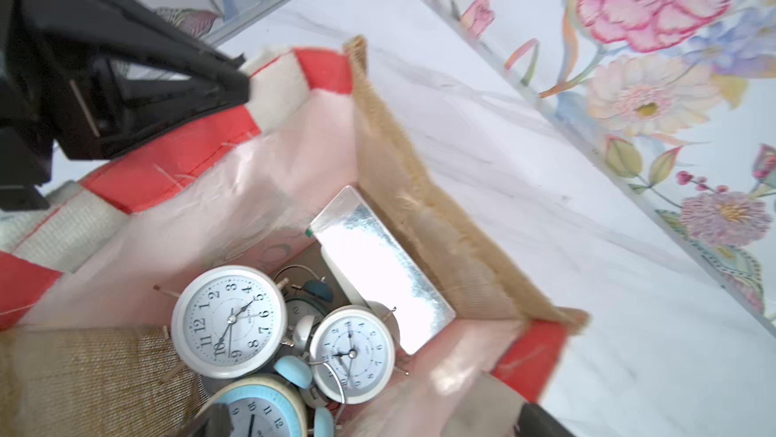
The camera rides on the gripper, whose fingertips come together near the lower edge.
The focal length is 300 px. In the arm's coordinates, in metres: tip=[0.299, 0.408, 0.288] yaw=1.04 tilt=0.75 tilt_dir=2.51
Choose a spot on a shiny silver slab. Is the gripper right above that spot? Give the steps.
Shiny silver slab: pixel (380, 276)
Going straight down, the gripper lands at: (356, 376)
Error right in the image ≈ 0.022 m
Error up in the image ≈ 0.086 m
Image right, in the arm's axes = (cos(yaw), sin(yaw)) = (cos(1.04), sin(1.04)) = (0.506, 0.862)
Image up, in the arm's axes = (-sin(yaw), cos(yaw)) = (-0.862, 0.506)
Move = error right × image right + error up × image up = 0.022 × (0.506, 0.862) + 0.086 × (-0.862, 0.506) = (-0.063, 0.062) m
New position = tip + move = (0.299, 0.408) + (-0.063, 0.062) = (0.236, 0.470) m
Distance to move = √((-0.063)² + 0.062²) = 0.088 m
Lined up (within 0.02 m)? 0.088 ≥ 0.02, so no
